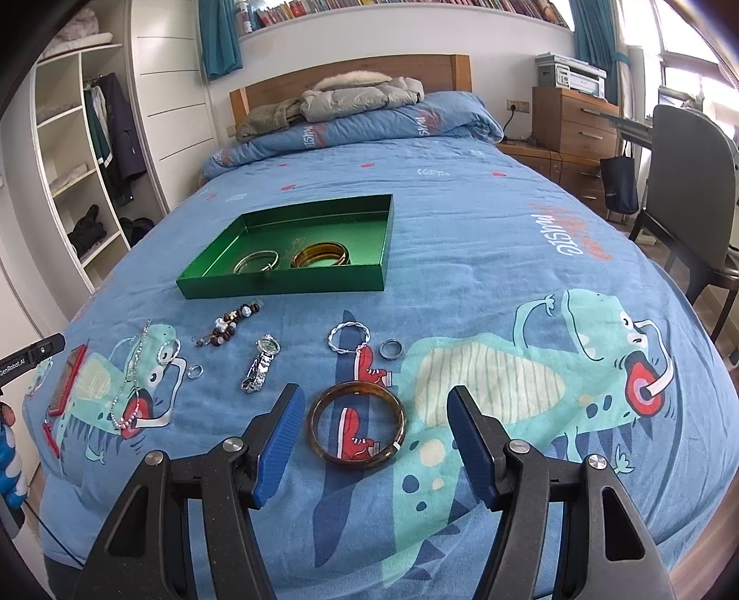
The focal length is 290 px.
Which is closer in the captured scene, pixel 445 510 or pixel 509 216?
pixel 445 510

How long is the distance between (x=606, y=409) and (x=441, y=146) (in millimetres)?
1118

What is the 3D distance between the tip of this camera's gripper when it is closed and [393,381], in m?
0.102

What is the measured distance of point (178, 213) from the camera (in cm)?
80.8

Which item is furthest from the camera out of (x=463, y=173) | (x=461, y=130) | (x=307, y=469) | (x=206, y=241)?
(x=461, y=130)

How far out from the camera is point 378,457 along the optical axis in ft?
0.585

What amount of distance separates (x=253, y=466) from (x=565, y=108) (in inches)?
74.47

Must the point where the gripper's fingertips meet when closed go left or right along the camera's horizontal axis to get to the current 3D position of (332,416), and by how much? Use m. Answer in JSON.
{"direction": "left", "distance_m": 0.035}

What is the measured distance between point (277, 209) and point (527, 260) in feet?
1.403

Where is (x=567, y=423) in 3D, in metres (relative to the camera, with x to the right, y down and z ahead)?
(0.147, 0.083, 0.171)

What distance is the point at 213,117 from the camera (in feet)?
4.739

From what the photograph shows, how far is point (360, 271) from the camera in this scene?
29.7 centimetres

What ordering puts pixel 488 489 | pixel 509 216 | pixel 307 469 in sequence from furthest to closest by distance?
pixel 509 216, pixel 307 469, pixel 488 489

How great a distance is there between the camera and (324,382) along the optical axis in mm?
235

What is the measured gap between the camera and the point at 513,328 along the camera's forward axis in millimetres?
245

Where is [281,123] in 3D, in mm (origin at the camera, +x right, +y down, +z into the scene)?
(-469, -946, 1121)

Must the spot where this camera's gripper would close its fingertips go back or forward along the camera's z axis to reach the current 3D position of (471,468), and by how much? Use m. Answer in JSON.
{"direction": "back", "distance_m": 0.051}

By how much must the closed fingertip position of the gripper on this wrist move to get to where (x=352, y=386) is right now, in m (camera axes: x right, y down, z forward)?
(-0.021, 0.021, 0.096)

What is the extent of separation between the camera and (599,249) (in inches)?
13.28

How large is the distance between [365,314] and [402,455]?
0.147 m

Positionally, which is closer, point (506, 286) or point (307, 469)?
point (307, 469)

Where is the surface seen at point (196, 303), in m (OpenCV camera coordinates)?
(-0.255, -0.017, 0.346)

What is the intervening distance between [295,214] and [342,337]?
0.318 metres

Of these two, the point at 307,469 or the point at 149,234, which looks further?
the point at 149,234

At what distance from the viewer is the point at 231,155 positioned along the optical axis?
1.176 m

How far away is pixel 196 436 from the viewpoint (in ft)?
0.679

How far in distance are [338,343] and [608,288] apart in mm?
332
